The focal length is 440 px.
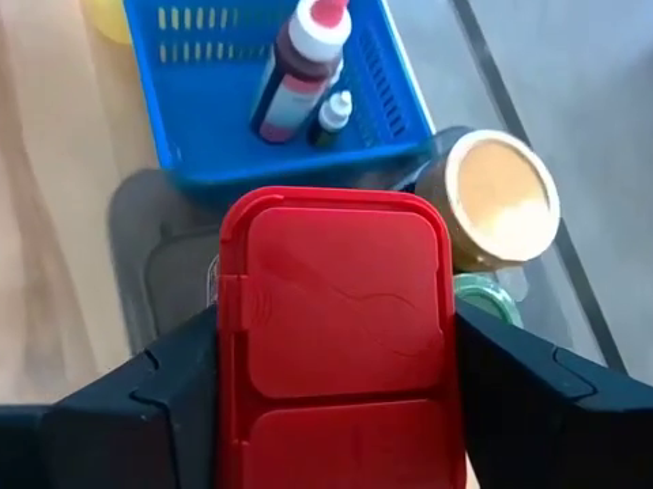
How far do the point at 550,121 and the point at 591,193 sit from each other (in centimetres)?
30.1

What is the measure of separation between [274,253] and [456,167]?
0.407ft

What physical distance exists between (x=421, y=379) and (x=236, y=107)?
0.798 ft

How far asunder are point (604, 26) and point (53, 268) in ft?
7.867

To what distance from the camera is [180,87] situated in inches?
10.79

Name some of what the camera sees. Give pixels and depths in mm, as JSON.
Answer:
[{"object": "red flip-lid plastic container", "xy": [340, 333], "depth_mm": 81}]

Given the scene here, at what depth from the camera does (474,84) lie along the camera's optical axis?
1.594m

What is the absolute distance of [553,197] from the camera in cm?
19.6

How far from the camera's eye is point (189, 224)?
0.254 m

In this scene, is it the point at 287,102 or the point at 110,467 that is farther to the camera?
the point at 287,102

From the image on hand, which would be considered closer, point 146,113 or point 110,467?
point 110,467

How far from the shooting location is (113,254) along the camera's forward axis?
0.235 meters

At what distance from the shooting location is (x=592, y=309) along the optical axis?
148.4cm

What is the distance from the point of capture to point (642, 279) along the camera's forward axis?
1601 millimetres

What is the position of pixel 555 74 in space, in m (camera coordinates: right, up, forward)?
(0.891, 0.666, 1.761)

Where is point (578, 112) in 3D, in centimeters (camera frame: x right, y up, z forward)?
(96.7, 51.0, 174.1)

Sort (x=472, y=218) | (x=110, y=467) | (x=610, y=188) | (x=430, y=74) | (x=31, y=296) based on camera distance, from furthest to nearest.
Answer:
(x=610, y=188) > (x=430, y=74) > (x=31, y=296) > (x=472, y=218) > (x=110, y=467)

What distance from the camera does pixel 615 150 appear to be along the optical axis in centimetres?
174.8
